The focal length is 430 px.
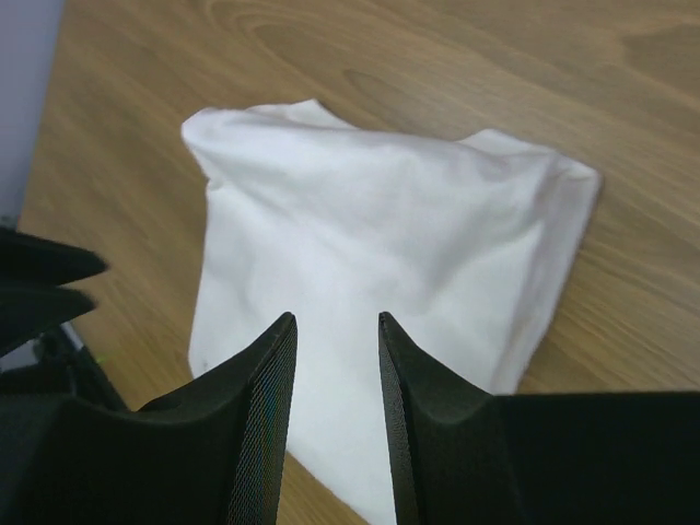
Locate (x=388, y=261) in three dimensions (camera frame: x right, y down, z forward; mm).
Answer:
(20, -2, 237)

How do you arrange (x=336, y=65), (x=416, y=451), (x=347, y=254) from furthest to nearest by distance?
(x=336, y=65) > (x=347, y=254) > (x=416, y=451)

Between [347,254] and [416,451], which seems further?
[347,254]

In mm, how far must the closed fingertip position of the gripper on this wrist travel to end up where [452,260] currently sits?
85

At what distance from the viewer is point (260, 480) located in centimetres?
9.0

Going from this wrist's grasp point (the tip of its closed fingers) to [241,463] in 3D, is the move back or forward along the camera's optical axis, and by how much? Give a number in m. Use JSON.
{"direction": "back", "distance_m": 0.074}

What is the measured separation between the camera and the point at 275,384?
0.104 m

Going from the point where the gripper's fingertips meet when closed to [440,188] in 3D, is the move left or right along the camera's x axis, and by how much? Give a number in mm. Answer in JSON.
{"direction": "right", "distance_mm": 47}

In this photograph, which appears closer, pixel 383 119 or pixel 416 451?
pixel 416 451

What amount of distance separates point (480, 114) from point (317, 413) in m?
0.197

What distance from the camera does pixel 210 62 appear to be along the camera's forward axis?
0.350m

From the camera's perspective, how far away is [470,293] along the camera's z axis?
8.23 inches

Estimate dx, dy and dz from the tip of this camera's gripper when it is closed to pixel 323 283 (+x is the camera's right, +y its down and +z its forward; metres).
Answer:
(-0.012, -0.008, 0.116)

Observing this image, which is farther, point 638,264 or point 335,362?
point 335,362

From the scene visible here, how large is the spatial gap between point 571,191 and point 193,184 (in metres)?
0.297

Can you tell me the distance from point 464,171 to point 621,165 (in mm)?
76

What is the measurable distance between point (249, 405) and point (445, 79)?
8.66 inches

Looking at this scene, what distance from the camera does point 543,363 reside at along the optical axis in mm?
223

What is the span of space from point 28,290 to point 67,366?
35.9 centimetres

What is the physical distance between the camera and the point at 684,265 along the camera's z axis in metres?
0.188

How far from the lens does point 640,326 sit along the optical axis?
0.198 meters

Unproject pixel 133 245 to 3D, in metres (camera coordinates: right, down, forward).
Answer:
(-0.219, -0.019, 0.427)

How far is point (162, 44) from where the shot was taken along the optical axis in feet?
1.261

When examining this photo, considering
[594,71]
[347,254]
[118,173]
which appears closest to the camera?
[594,71]

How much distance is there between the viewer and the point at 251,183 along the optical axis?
0.282m

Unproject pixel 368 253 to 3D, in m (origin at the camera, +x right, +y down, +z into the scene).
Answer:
(0.009, -0.007, 0.245)

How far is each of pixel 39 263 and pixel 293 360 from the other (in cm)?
17.3
